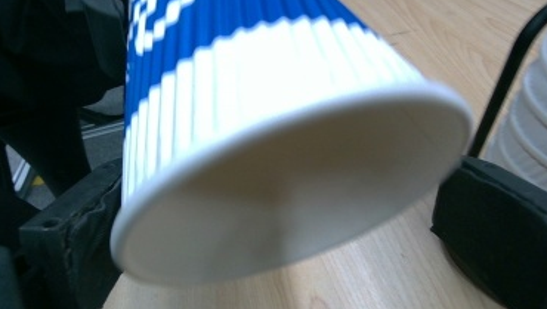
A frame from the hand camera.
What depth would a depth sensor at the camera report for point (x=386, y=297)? approximately 0.183 meters
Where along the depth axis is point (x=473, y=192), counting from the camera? approximately 0.072 meters
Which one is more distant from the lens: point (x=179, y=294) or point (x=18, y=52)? point (x=18, y=52)
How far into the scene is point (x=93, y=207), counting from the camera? approximately 0.065 meters
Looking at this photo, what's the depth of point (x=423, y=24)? approximately 0.381 meters
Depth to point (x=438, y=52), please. approximately 0.337 meters
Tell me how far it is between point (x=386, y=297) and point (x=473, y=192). approximately 0.133 meters
